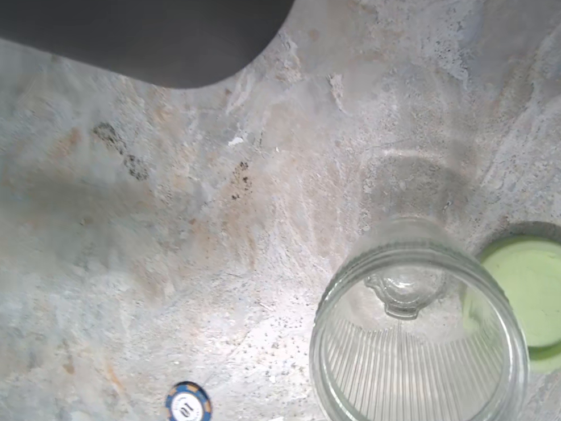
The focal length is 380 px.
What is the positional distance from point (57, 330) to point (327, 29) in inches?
12.35

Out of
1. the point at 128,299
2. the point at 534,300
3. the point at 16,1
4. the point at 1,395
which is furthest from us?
the point at 1,395

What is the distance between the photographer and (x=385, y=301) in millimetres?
259

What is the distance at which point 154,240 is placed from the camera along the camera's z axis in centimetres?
30.9

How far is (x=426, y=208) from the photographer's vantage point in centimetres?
24.9

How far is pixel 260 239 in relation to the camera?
284 mm

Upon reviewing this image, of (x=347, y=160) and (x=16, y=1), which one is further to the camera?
(x=347, y=160)

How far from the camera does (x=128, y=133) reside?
307 mm

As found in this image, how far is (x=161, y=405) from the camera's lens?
0.320m

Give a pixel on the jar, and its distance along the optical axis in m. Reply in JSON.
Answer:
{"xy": [419, 353], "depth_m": 0.251}

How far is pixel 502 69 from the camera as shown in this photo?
231 millimetres

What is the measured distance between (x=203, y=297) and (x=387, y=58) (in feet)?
0.686

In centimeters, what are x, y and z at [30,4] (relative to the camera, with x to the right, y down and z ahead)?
(-8.7, -6.8, 14.9)

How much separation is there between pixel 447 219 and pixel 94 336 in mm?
294

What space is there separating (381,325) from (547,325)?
0.348 ft

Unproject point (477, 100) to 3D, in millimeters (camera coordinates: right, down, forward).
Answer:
(126, -65, 236)

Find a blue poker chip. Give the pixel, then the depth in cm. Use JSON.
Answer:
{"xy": [190, 407], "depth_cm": 31.0}

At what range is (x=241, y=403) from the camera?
30.0cm
